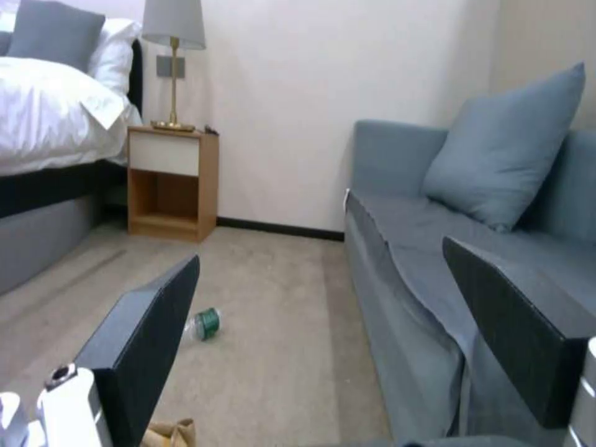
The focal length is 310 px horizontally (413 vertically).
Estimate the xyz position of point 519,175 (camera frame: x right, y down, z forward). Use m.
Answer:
(0.759, -0.114, 1.038)

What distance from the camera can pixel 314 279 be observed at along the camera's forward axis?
1.398 meters

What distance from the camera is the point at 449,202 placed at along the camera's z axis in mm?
1315

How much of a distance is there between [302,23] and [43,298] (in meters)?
1.551

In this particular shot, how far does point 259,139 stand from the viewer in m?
1.862

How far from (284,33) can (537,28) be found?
1.252 meters

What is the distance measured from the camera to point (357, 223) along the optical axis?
118.0 centimetres

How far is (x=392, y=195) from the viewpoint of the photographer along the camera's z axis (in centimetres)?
153.8

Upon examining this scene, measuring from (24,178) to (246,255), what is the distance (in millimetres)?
889

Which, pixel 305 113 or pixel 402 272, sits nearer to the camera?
pixel 402 272

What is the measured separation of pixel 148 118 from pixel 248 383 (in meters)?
1.544

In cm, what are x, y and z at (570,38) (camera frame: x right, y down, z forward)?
(110.8, -55.4, 123.5)

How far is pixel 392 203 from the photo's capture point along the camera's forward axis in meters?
1.275

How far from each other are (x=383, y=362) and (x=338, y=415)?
0.143 m

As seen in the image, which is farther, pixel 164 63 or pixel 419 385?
pixel 164 63

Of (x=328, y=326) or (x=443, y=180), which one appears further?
(x=443, y=180)

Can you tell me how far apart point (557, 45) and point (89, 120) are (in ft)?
6.578

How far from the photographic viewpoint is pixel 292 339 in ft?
3.168

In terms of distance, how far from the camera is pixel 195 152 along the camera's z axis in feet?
5.102

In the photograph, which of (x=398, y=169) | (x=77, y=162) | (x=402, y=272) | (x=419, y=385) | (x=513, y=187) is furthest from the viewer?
(x=398, y=169)

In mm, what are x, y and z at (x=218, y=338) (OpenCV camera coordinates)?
(-241, 273, 931)

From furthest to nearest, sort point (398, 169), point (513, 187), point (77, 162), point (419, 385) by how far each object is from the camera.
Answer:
point (398, 169) > point (77, 162) > point (513, 187) > point (419, 385)

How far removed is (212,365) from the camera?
823 millimetres
